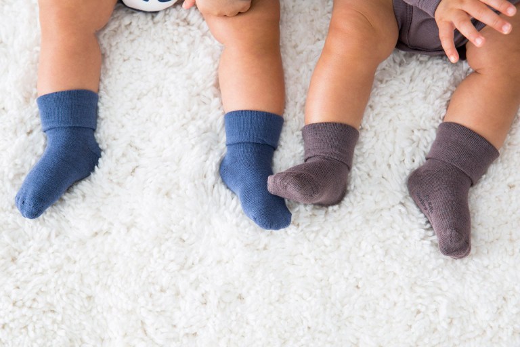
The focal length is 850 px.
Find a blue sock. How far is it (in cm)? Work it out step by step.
Pixel: (61, 148)
Edge pixels: (34, 217), (84, 90)
Apparent span = √((84 − 34)² + (217 − 90)²) = 136 px
Actual span ≈ 14.8 cm
Distance from the camera = focal length × actual span / apparent span = 850 × 14.8 / 136 = 92.5 cm
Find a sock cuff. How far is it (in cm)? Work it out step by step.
Pixel: (463, 150)
Edge pixels: (437, 135), (490, 164)
Apparent span = √((490 − 437)² + (164 − 135)²) = 60 px
Actual span ≈ 6.5 cm
Distance from the camera = focal length × actual span / apparent span = 850 × 6.5 / 60 = 92.1 cm
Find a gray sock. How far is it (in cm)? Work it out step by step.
Pixel: (451, 184)
Edge pixels: (443, 253), (459, 125)
Apparent span = √((459 − 443)² + (253 − 125)²) = 129 px
Actual span ≈ 13.8 cm
Distance from the camera = focal length × actual span / apparent span = 850 × 13.8 / 129 = 90.9 cm
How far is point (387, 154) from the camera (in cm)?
95.6
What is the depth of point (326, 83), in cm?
91.6
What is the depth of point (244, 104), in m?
0.930
